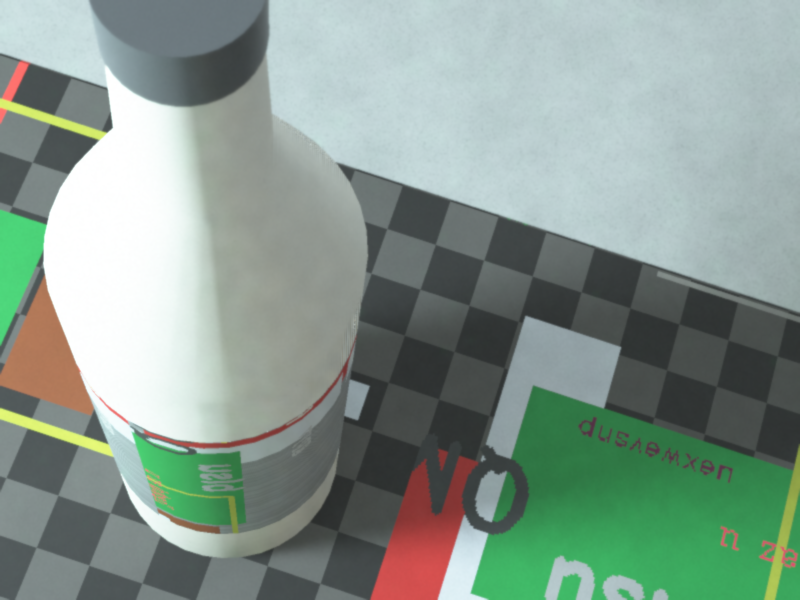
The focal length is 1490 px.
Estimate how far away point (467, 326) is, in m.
0.550
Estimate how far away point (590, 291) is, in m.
0.559
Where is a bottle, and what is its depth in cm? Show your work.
Position in the image: (208, 280)
Opposite edges: (47, 279), (364, 279)
Size in pixels = 364 − 47 = 317 px
True size ≈ 7.3 cm
Distance from the camera = focal length × true size ÷ size in pixels = 1490 × 7.3 ÷ 317 = 34.3 cm
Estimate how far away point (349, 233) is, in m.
0.345
